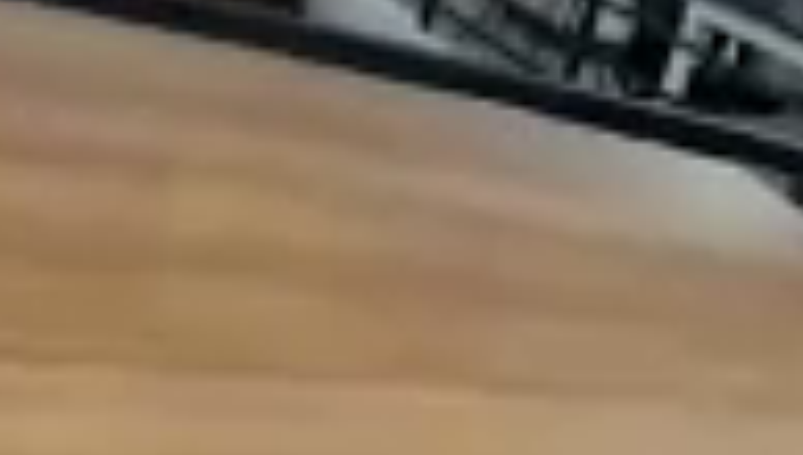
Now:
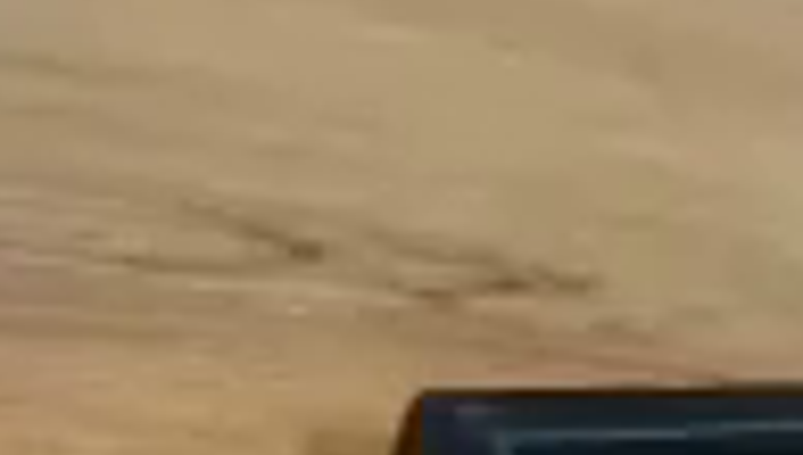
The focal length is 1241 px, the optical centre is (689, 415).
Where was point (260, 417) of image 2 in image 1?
out of view
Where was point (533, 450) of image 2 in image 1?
out of view
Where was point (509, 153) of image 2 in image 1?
out of view
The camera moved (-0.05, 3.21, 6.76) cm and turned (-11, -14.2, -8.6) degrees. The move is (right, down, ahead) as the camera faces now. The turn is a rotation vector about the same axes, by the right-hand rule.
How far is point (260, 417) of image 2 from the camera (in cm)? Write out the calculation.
Same point in image 1: out of view, so can't triangulate
Estimated depth ≈ 15.7 cm
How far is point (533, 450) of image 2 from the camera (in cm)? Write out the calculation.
Same point in image 1: out of view, so can't triangulate
Estimated depth ≈ 15.5 cm
